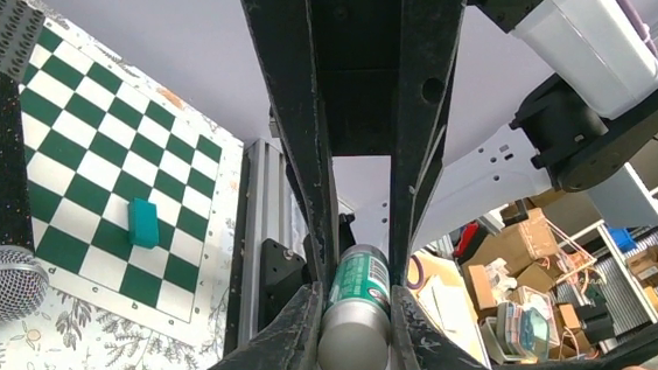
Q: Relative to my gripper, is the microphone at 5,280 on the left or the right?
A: From what I can see, left.
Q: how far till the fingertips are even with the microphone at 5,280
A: About 4.3 in.
